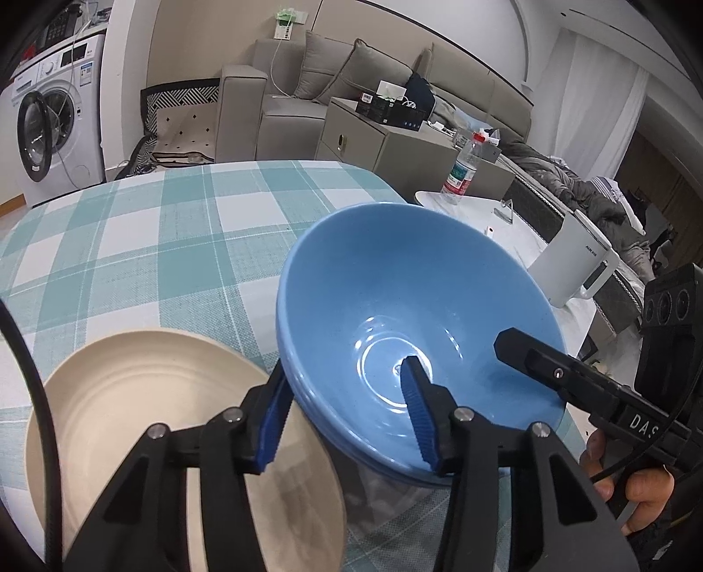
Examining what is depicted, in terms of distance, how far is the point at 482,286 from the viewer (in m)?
0.182

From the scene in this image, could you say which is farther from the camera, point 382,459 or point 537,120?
point 537,120

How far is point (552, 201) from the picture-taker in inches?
44.11

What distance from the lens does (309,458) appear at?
0.413 ft

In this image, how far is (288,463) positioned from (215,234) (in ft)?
0.754

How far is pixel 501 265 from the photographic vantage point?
17.3cm

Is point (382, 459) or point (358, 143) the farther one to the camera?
point (358, 143)

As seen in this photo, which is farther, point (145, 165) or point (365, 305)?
point (145, 165)

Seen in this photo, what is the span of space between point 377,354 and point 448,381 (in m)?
0.055

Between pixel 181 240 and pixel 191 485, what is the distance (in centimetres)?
22.6

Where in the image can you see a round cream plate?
[131, 417]

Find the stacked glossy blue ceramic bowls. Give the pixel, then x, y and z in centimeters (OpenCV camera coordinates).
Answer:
(395,308), at (3.4, 1.2, 19.7)

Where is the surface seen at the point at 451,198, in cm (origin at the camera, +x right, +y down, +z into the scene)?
(29.8, -27.5, 71.8)

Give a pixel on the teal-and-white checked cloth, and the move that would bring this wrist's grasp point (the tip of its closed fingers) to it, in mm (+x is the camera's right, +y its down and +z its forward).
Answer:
[154, 246], offset (-200, -82, 91)

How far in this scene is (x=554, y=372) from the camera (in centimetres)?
9.9

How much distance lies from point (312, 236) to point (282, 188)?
9.98 inches

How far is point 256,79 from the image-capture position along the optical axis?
0.772m

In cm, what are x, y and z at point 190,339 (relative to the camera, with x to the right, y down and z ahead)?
(-9.7, 2.9, 14.3)

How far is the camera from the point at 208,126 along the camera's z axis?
1396mm

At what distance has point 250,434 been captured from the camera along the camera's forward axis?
0.235ft
